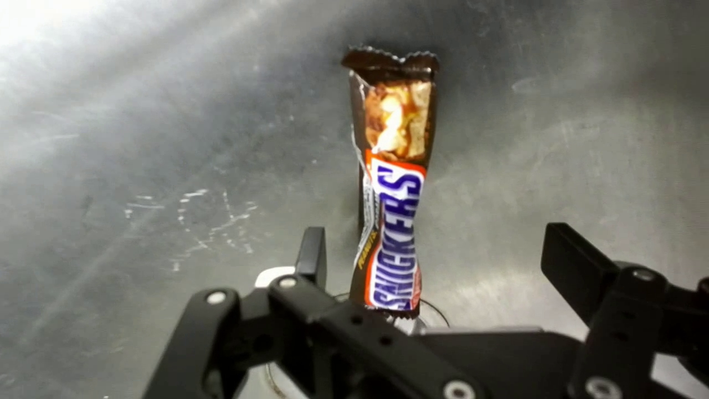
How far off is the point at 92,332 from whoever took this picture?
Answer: It's roughly 19.8 centimeters from the lens.
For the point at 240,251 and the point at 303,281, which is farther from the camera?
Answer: The point at 240,251 is the farther one.
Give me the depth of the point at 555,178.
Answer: It's about 18.9 centimeters away.
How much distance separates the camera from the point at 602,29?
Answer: The depth is 15.4 centimeters.
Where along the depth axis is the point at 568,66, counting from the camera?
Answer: The depth is 16.1 centimeters.
